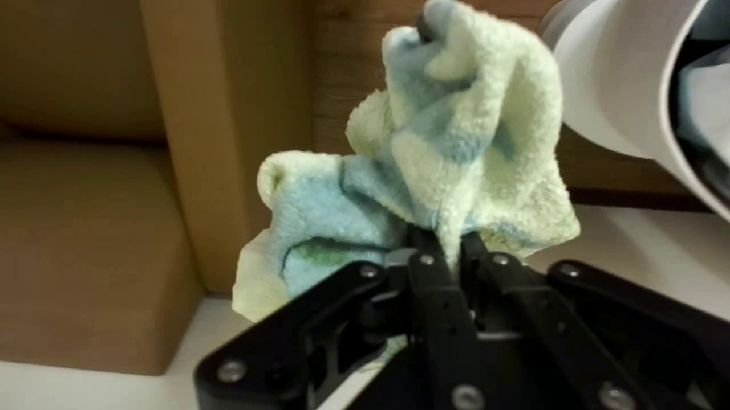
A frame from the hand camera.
Input: Compared with the point at 592,268, is the point at 132,43 closer to the camera?
Output: No.
Input: From where this photo was taken, how far away is the point at 220,96 in m? Digits only.
Output: 0.598
Input: what is distance of the point at 372,303 to the camera
Report lengths in m. Digits only.
Output: 0.118
Input: Who is nearer to the camera, the point at 171,117 or the point at 487,272?
Output: point at 487,272
Input: Estimate depth: the point at 433,143. Report lengths in m. Digits only.
Output: 0.137
